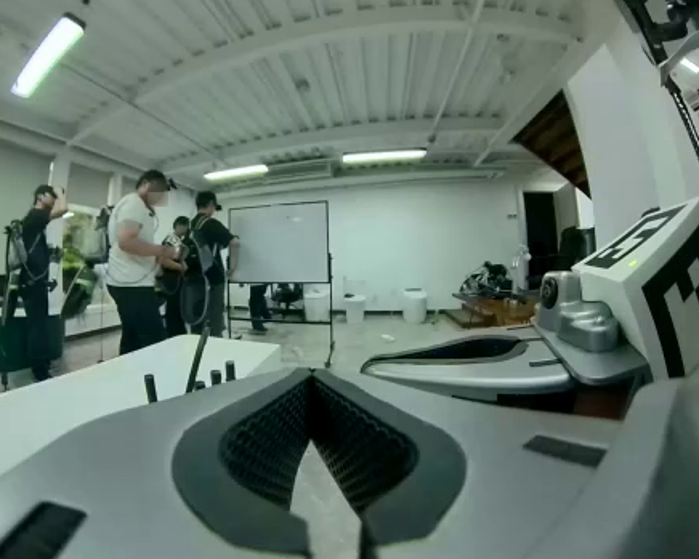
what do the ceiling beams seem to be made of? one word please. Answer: metal
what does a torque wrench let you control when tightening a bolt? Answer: how much torque is applied
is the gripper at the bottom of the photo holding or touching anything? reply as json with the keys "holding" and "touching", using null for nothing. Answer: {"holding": null, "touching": null}
Range to the whiteboard at (x=278, y=241)? Answer: Around 255 centimeters.
How far from the camera would you say the surface at (x=348, y=349) is? Answer: Roughly 294 centimeters from the viewpoint.
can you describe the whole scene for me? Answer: a wide-angle view from a gripper shows a bright room with white walls and a ribbed ceiling with long lights. a few people stand on the left near a whiteboard on a stand, some of them wearing gear on their backs. a second grey gripper-like device sits on the right, next to a white panel with bold black markings.
